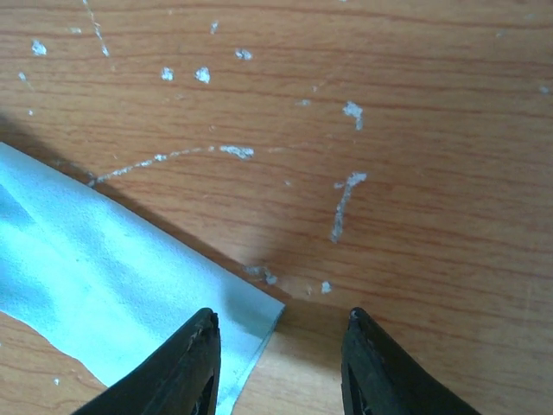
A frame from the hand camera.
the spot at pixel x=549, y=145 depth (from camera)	77 millimeters
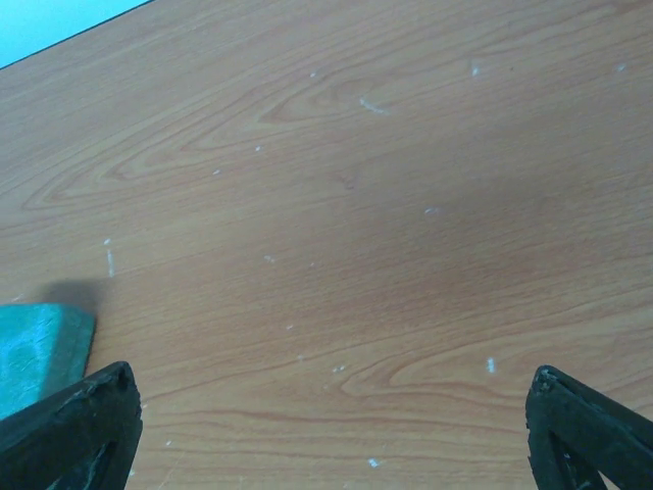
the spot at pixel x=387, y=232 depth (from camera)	234 millimeters
